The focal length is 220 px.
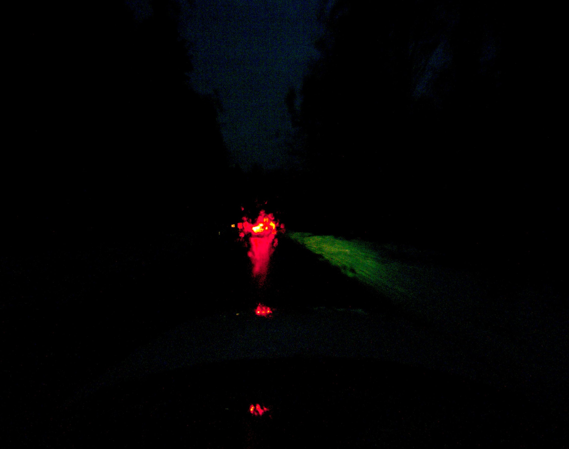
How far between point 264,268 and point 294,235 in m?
14.6

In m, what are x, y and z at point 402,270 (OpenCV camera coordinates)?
(3.33, 1.28, 6.26)

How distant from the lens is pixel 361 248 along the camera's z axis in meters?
10.6

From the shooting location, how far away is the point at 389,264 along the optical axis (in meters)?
6.92

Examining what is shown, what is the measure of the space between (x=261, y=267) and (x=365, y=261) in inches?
146

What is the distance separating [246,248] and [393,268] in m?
8.90

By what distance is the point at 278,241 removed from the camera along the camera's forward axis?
56.8 ft

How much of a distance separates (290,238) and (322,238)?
19.2 feet

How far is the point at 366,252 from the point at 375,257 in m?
1.19

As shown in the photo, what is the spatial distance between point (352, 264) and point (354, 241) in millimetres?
5160

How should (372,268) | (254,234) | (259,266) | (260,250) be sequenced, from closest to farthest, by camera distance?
(372,268) < (259,266) < (260,250) < (254,234)

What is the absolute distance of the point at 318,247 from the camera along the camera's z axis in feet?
41.6

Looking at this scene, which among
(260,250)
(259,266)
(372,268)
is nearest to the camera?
(372,268)

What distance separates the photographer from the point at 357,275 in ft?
20.9

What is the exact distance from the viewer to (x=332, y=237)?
15.3 metres

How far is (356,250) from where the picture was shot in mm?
10441

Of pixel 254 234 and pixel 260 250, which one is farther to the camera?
pixel 254 234

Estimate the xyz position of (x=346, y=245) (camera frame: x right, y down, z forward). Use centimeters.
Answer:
(331, 109, 1194)

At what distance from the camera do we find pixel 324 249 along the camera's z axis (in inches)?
456

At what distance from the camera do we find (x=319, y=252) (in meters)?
10.7

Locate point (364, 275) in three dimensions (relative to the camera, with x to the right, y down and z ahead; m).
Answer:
(2.23, 1.41, 6.19)

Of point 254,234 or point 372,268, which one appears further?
point 254,234

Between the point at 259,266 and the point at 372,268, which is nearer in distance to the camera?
the point at 372,268
